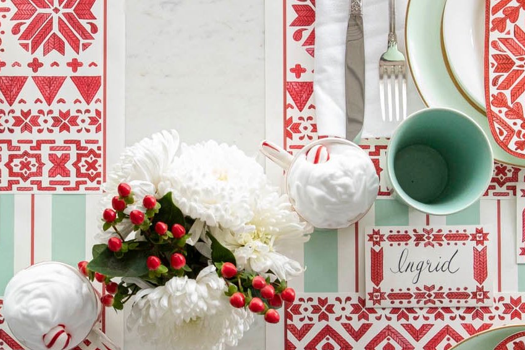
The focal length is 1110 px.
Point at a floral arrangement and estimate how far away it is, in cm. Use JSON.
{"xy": [193, 245], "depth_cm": 90.1}
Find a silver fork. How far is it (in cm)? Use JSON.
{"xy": [392, 52], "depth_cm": 105.2}
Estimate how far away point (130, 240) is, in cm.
89.0
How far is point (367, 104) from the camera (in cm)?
105.6
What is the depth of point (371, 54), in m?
1.059
